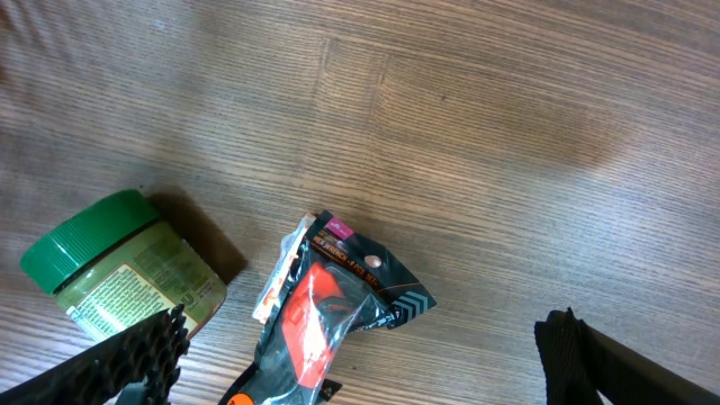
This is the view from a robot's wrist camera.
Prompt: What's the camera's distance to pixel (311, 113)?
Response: 22.8 cm

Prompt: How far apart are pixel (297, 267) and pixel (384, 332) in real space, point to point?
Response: 9.4 cm

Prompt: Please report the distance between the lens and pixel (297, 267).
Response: 20.8 cm

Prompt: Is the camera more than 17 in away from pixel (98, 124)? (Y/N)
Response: N

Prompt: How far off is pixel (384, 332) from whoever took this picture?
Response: 26.2 cm

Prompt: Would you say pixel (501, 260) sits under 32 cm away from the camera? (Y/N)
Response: Y

